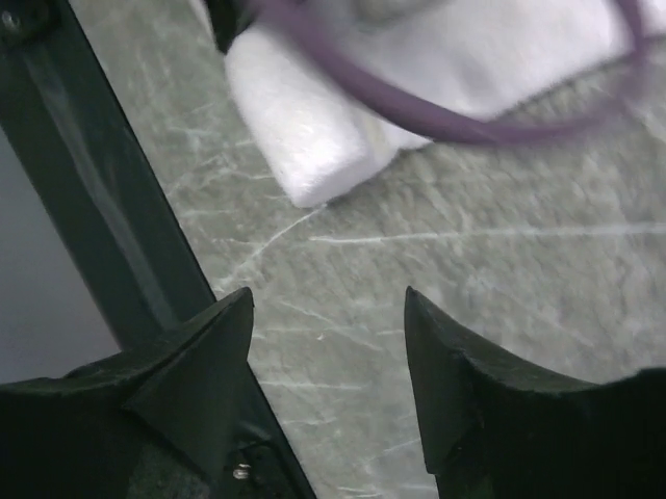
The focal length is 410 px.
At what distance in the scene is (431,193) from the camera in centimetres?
30.4

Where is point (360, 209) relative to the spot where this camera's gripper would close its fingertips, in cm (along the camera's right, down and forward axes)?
(2.0, -4.8, 16.9)

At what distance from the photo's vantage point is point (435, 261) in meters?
0.31

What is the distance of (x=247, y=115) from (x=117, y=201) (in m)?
0.18

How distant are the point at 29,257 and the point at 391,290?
356 millimetres

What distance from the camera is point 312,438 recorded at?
0.36 m

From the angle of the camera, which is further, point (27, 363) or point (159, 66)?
point (27, 363)

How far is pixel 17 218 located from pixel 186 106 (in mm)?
215

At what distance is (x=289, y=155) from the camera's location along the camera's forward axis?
24.4cm

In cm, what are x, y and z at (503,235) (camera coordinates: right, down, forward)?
(11.8, -0.9, 29.7)

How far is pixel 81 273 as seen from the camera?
386mm

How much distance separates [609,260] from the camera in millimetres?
283

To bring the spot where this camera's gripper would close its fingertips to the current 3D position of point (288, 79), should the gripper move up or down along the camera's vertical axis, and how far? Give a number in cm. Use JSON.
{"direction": "up", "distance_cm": 11.8}

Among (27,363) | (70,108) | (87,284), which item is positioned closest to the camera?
(70,108)

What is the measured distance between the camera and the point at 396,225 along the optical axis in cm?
31.4

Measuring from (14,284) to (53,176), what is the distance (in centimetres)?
12.8

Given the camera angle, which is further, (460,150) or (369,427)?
(369,427)

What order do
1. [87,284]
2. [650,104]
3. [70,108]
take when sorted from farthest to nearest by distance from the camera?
[87,284]
[70,108]
[650,104]

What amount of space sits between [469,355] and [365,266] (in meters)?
0.24

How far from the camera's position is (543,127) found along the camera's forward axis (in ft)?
0.91

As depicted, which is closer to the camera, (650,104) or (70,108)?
(650,104)

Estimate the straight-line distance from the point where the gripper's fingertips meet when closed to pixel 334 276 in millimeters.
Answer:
183

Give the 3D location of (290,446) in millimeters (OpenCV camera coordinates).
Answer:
(-46, 182, 372)

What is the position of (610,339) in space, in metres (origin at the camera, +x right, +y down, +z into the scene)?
(0.194, 0.066, 0.292)

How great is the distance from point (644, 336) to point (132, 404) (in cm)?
33.4

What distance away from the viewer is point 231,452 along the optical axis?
38.3cm

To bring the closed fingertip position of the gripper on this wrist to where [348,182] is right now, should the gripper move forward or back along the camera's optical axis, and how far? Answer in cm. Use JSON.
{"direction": "forward", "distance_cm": 12.1}
